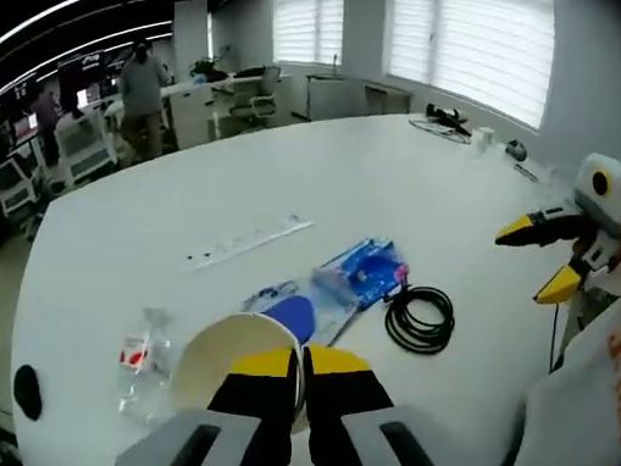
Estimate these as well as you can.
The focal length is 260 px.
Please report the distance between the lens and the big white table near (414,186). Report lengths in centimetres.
69.1
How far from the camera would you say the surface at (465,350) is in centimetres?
31.5
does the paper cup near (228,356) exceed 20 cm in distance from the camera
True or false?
False
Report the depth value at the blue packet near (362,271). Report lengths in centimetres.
42.0
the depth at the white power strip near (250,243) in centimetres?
47.8
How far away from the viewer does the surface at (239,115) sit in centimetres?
272.2
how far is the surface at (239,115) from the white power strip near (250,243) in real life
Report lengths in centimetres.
273.8
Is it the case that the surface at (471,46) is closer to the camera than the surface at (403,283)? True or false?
False
